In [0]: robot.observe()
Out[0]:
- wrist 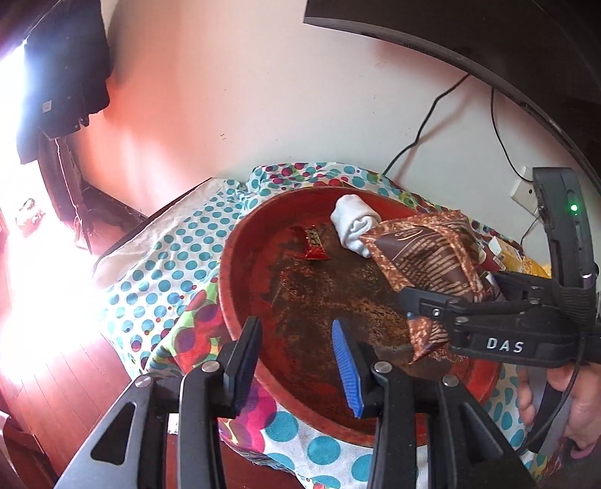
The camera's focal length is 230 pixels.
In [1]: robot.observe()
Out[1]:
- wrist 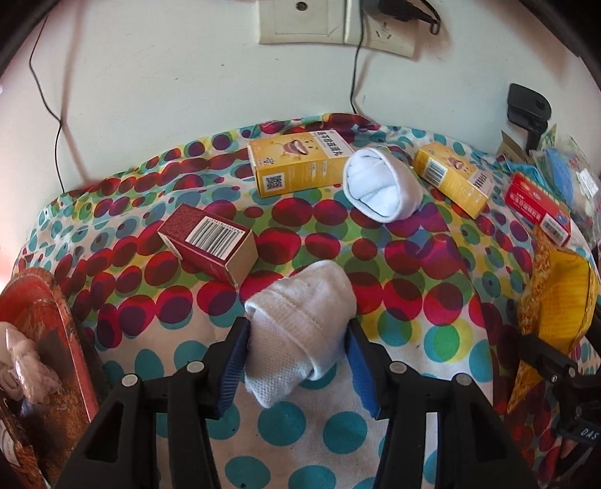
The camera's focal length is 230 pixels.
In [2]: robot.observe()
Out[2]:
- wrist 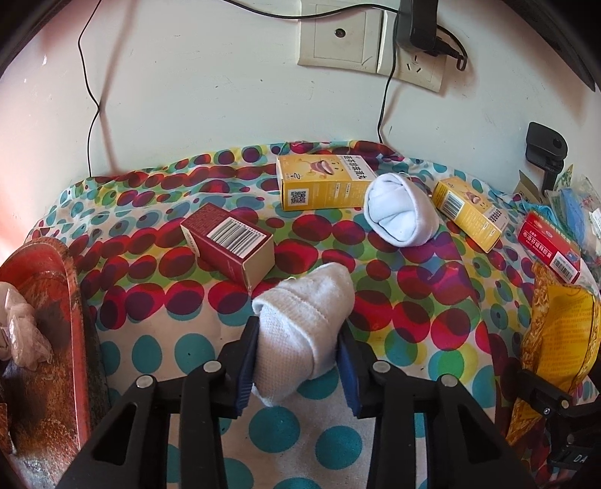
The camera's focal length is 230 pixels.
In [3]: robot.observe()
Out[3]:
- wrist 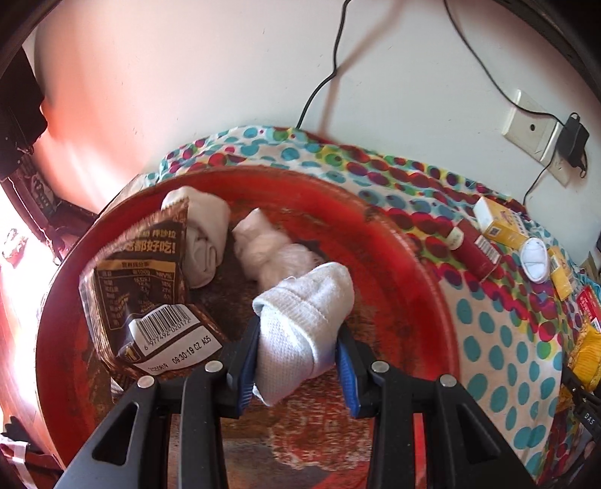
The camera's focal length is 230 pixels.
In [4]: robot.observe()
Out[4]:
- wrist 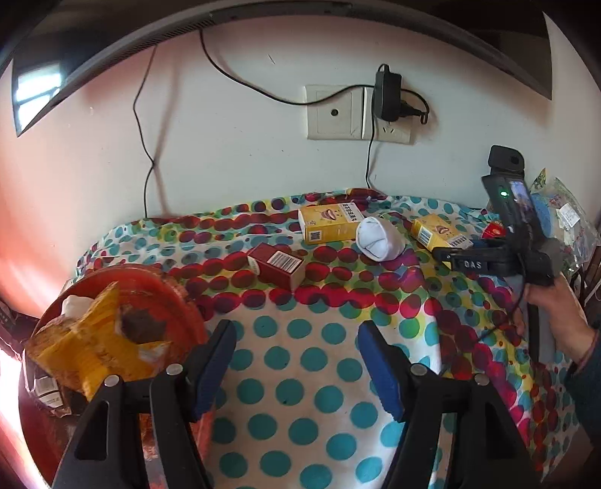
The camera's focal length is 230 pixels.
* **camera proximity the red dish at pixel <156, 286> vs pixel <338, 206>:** the red dish at pixel <156, 286>
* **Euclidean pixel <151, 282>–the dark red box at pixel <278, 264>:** 155 mm
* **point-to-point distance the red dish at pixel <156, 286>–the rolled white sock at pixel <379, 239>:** 275 mm
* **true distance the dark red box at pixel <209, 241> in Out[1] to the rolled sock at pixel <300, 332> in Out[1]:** 73 mm
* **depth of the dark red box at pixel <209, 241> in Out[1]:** 127 mm
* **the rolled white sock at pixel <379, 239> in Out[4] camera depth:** 271 mm
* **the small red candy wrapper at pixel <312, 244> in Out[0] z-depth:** 255 mm
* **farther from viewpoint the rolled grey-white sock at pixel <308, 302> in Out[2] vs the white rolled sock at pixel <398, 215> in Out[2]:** the white rolled sock
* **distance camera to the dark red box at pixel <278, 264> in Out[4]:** 250 mm
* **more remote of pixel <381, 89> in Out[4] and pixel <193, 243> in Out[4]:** pixel <193, 243> in Out[4]
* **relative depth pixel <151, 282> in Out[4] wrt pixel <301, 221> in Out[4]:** -93 mm
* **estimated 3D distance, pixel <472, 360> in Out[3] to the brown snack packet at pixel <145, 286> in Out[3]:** 242 mm
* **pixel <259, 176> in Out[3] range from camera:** 215 mm
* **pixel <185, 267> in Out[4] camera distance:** 287 mm
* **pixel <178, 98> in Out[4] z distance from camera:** 264 mm
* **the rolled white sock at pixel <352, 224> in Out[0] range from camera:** 262 mm
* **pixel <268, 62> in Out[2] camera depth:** 187 mm
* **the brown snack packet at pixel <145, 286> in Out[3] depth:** 99 mm
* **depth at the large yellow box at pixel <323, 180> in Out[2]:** 183 mm
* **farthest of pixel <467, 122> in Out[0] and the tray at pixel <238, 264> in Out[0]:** pixel <467, 122> in Out[0]
